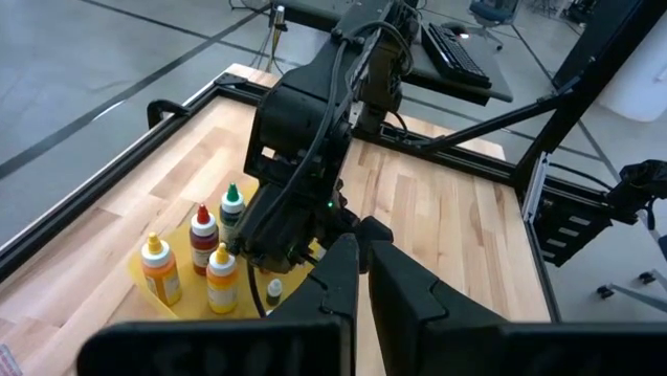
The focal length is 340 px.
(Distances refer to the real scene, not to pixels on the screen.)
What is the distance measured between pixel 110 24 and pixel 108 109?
1.267 meters

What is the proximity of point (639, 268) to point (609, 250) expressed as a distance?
0.542 ft

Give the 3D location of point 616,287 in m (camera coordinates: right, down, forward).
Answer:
(1.462, 0.514, 1.717)

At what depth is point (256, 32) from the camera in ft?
10.792

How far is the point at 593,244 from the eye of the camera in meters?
2.036

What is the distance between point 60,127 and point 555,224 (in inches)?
91.03

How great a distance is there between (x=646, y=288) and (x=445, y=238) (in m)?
1.989

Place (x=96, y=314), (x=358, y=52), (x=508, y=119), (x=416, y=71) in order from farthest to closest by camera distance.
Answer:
1. (x=416, y=71)
2. (x=508, y=119)
3. (x=96, y=314)
4. (x=358, y=52)

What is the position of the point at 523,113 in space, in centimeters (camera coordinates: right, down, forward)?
(37.7, -14.8, 66.8)

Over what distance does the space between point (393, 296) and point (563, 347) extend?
41 millimetres

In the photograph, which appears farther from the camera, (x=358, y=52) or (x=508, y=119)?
(x=508, y=119)

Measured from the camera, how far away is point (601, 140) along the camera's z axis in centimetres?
309.8

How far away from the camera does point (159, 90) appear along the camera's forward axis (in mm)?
2278

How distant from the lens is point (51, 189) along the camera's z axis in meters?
1.550

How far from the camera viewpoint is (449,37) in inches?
48.22

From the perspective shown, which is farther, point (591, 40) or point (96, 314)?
point (591, 40)

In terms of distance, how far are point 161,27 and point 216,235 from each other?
322.1 centimetres

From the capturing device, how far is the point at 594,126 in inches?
130.07

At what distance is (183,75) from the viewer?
247.0 cm

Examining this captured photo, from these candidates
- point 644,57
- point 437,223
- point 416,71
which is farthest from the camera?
point 644,57

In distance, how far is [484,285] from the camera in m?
0.546

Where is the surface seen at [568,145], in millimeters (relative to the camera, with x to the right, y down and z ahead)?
(2025, -371, 2889)
